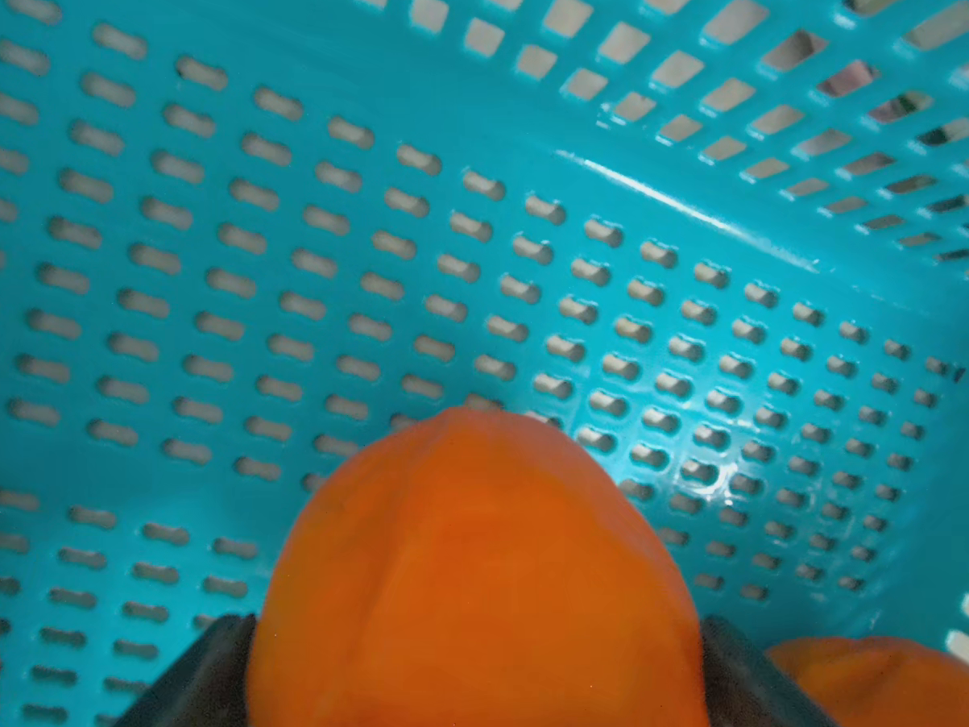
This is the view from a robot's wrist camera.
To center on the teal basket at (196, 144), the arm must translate left.
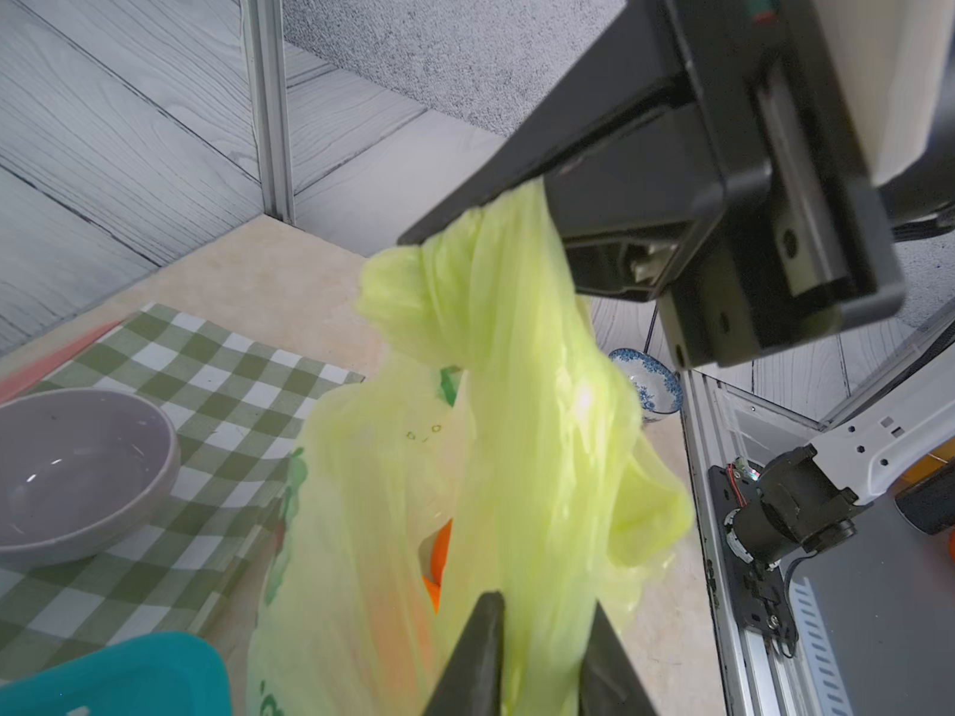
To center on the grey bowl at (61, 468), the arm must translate left.
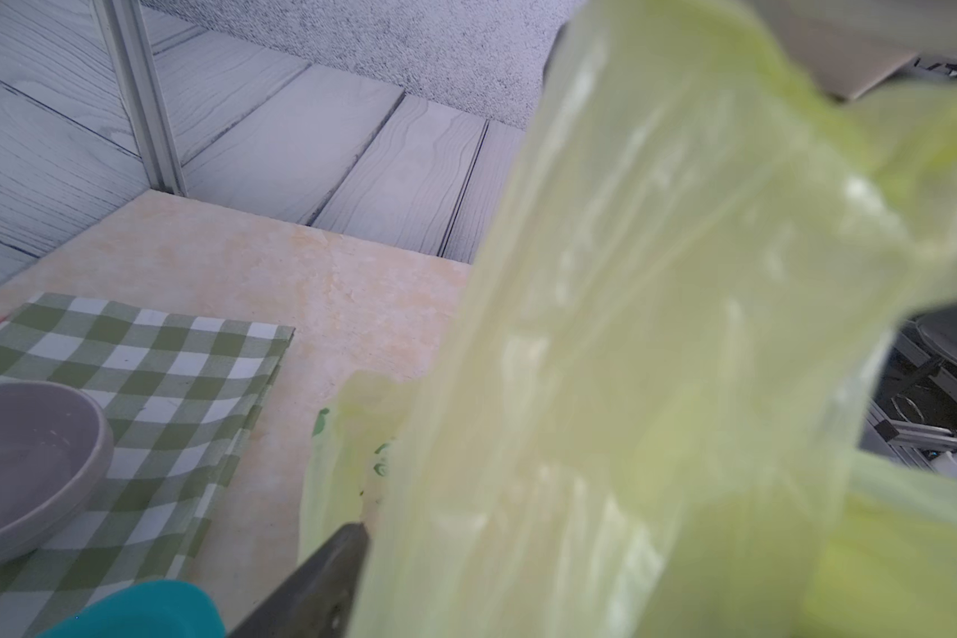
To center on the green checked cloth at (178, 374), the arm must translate left.
